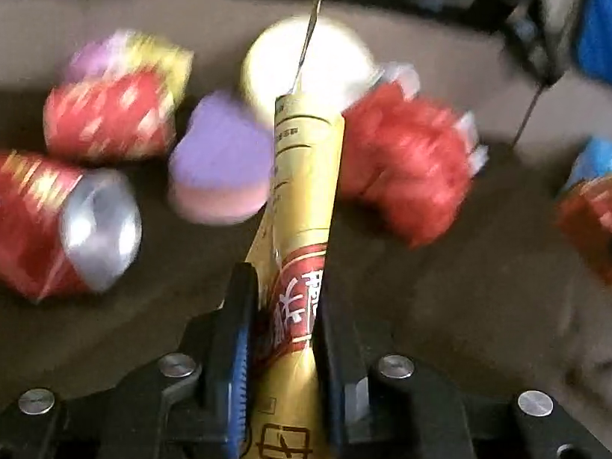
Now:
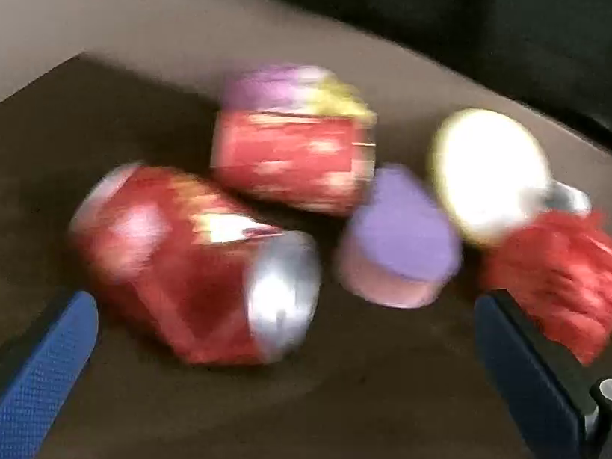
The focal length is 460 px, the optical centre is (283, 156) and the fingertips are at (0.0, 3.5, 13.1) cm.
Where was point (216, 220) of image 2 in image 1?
[36, 184]
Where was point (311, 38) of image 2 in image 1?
[118, 7]
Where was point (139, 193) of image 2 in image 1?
out of view
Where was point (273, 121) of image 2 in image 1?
[85, 90]
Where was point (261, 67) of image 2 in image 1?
[81, 47]
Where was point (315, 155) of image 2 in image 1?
[124, 107]
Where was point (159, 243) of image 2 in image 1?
out of view
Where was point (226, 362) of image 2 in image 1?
[62, 296]
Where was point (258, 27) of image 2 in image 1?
[73, 13]
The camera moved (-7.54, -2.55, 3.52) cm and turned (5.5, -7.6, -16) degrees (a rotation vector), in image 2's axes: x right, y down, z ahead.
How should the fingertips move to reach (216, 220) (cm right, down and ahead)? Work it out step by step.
In image 1: (36, 184)
Lens distortion: too large to triangulate
Depth by eye: about 20.3 cm
Right of the camera = (x - centre x) * depth / focal length = (216 - 283) * 20.3 / 460 = -3.0 cm
Down from the camera = (y - centre y) * depth / focal length = (220 - 156) * 20.3 / 460 = 2.8 cm
From the fingertips = (right, down, depth) - fingertips = (-3.0, 2.8, 20.3) - (0.0, 3.5, 13.1) = (-3.0, -0.7, 7.2) cm
Between the fingers? no
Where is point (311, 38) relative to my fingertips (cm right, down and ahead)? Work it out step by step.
In image 1: (118, 7)
Lens distortion: too large to triangulate
Depth by eye: about 34.1 cm
Right of the camera: about 2.1 cm
Down from the camera: about -8.9 cm
From the fingertips = (right, down, depth) - fingertips = (2.1, -8.9, 34.1) - (0.0, 3.5, 13.1) = (2.1, -12.4, 21.0) cm
Between the fingers? no
